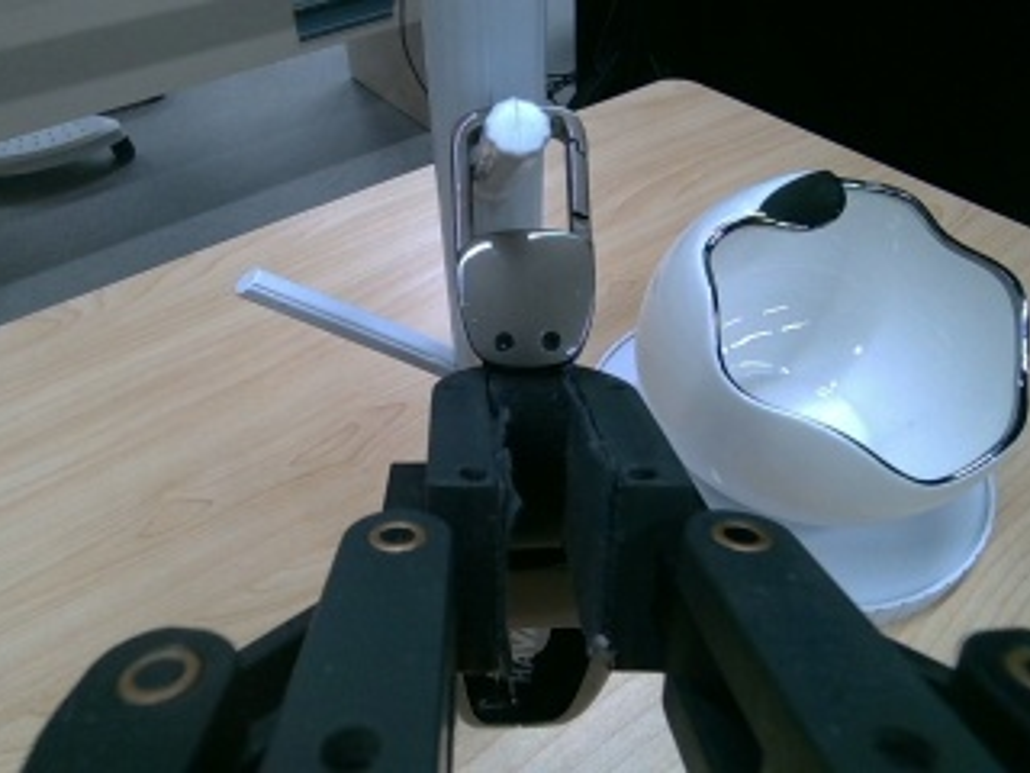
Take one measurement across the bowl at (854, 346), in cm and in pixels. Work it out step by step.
Actual size: about 12.8 cm
Edges: (669, 248), (993, 477)
Size in the image = sqrt((993 - 669)^2 + (477 - 248)^2) = 397 px
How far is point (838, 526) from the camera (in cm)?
26.9
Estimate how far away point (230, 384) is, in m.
0.354
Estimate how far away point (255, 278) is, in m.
0.146
